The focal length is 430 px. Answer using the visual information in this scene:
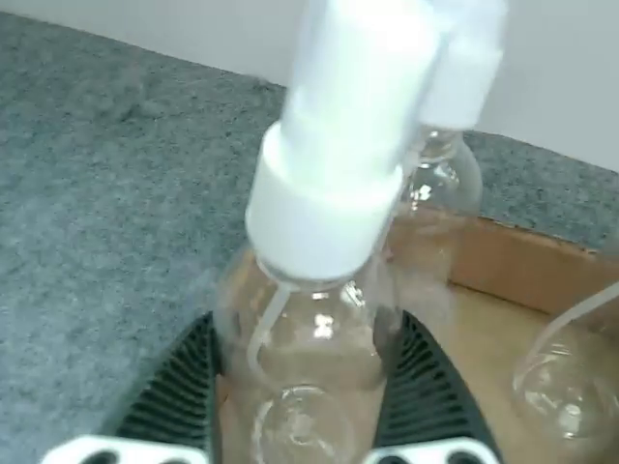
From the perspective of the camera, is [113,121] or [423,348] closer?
[423,348]

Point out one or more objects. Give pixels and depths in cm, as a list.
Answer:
- cardboard box (522, 272): 18.0 cm
- capped bottle (309, 320): 8.8 cm

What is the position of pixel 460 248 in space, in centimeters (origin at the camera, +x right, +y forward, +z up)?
(5.9, 18.4, -0.7)

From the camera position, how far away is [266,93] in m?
0.299

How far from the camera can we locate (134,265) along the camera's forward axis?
0.205m

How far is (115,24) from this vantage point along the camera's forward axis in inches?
13.09

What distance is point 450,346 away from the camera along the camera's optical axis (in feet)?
0.592

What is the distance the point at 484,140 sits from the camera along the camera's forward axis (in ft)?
0.883

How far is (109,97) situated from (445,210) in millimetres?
258

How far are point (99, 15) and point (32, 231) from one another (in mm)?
205

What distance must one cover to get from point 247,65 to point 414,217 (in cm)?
23.3

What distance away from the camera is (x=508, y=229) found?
173 mm

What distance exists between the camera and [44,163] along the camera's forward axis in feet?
0.810

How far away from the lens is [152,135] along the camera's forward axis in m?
0.266

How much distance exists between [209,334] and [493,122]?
22.9cm

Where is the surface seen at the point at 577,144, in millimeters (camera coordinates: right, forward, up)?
(150, 255, 51)

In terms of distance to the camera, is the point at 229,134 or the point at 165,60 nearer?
the point at 229,134

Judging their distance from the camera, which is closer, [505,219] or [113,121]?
[505,219]
